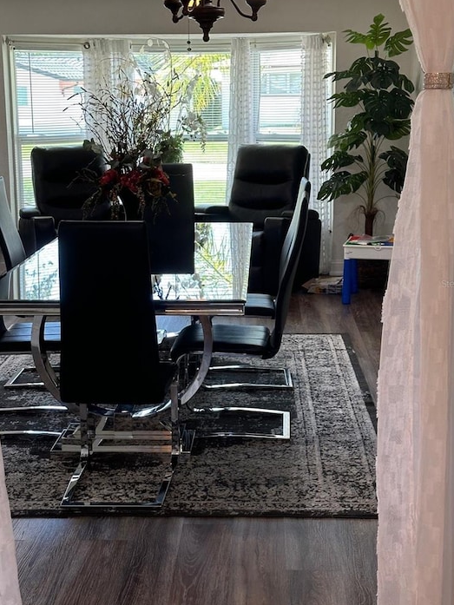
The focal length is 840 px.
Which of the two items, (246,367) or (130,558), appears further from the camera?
(246,367)

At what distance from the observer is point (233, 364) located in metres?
4.80

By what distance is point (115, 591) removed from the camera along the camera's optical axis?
8.43 feet

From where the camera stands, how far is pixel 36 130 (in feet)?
24.7

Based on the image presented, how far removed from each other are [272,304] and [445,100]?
2.39 meters

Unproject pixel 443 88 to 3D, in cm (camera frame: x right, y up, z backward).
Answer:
(45, 45, -175)

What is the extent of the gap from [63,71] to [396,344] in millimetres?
6221

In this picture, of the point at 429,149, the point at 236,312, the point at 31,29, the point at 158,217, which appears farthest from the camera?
the point at 31,29

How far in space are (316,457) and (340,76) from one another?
357 cm

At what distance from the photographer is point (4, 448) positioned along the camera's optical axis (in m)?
3.61

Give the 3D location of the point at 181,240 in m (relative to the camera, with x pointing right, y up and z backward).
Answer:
(-0.24, 0.33, -4.50)

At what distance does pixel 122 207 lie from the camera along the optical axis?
414 centimetres

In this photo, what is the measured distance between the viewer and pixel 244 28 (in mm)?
7033

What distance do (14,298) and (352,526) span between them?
59.8 inches

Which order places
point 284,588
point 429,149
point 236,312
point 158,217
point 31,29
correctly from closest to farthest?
point 429,149, point 284,588, point 236,312, point 158,217, point 31,29

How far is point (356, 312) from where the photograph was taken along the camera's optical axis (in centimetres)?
598

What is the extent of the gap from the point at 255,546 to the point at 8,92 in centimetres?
554

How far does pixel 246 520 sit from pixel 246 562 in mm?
289

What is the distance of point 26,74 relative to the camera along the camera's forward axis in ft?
24.2

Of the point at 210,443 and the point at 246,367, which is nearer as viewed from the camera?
the point at 210,443

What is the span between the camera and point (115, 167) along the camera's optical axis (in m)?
3.81

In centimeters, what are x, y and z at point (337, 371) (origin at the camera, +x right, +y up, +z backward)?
(61, -38, -465)
